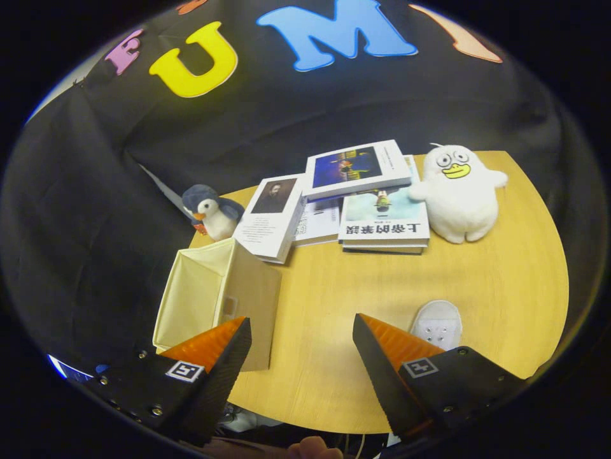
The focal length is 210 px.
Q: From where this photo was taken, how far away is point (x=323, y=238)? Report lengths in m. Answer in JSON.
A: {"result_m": 0.475}
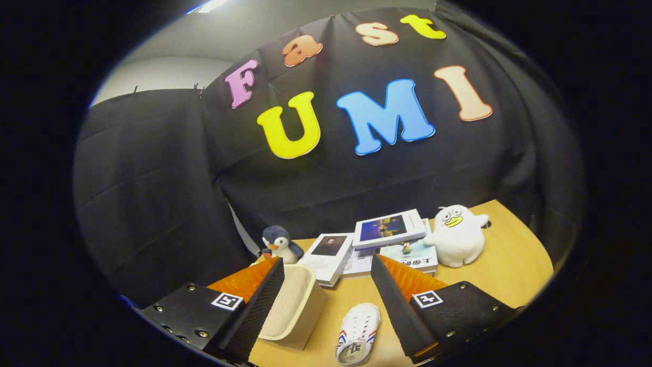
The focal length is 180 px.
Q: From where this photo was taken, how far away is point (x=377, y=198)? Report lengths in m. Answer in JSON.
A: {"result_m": 0.772}
